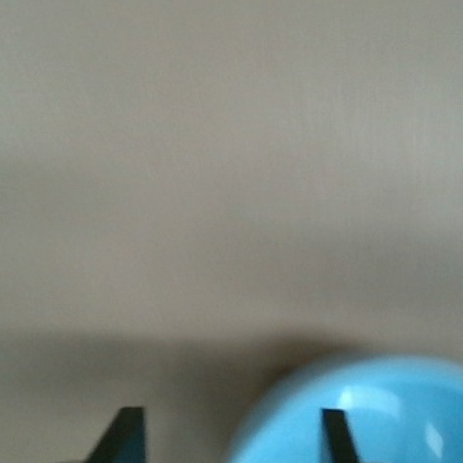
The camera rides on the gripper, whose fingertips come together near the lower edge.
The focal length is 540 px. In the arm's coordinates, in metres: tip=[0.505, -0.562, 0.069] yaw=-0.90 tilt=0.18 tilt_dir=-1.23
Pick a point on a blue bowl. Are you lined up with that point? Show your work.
Blue bowl: at (430, 418)
Spot straight below the gripper: (213, 379)
Error right in the picture ~ 0.091 m
Error up in the picture ~ -0.019 m
Picture right, in the arm's axes = (cos(yaw), sin(yaw)) = (cos(-0.90), sin(-0.90)) = (0.622, -0.783)
Picture up, in the arm's axes = (-sin(yaw), cos(yaw)) = (0.783, 0.622)
Move = error right * picture right + error up * picture up = 0.091 * (0.622, -0.783) + (-0.019) * (0.783, 0.622) = (0.042, -0.083) m
New position = tip + move = (0.505, -0.562) + (0.042, -0.083) = (0.547, -0.645) m
Distance to move = sqrt(0.042**2 + (-0.083)**2) = 0.093 m
Lined up (within 0.02 m)? 0.093 >= 0.02, so no
